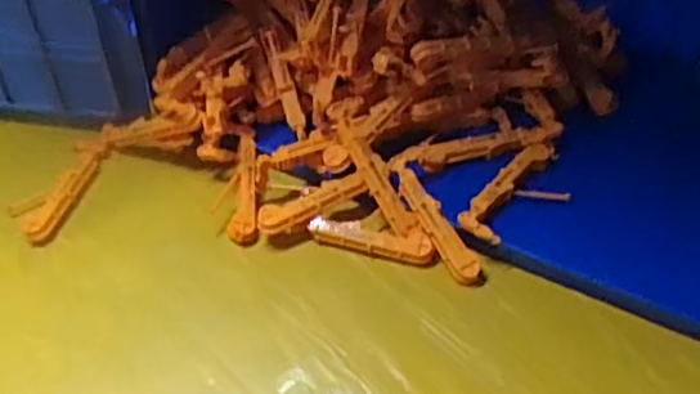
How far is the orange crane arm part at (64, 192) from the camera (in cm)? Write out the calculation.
Endpoints: (20, 223), (109, 152)
Physical size ≈ 8.2 cm
Apparent size = √((109 − 20)² + (223 − 152)²) = 114 px
Focal length ≈ 730 px
Depth = focal length × physical size ÷ apparent size = 730 × 8.2 ÷ 114 = 52.5 cm
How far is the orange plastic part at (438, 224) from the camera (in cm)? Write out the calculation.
Endpoints: (400, 168), (476, 283)
Physical size ≈ 9.1 cm
Apparent size = √((476 − 400)² + (283 − 168)²) = 138 px
Depth = focal length × physical size ÷ apparent size = 730 × 9.1 ÷ 138 = 48.1 cm
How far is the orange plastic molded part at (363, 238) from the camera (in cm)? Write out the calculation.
Endpoints: (307, 228), (434, 249)
Physical size ≈ 8.6 cm
Apparent size = √((434 − 307)² + (249 − 228)²) = 129 px
Depth = focal length × physical size ÷ apparent size = 730 × 8.6 ÷ 129 = 48.7 cm
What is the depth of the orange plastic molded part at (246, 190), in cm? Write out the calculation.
Endpoints: (242, 135), (241, 245)
Physical size ≈ 7.9 cm
Apparent size = √((242 − 241)² + (245 − 135)²) = 110 px
Depth = focal length × physical size ÷ apparent size = 730 × 7.9 ÷ 110 = 52.4 cm
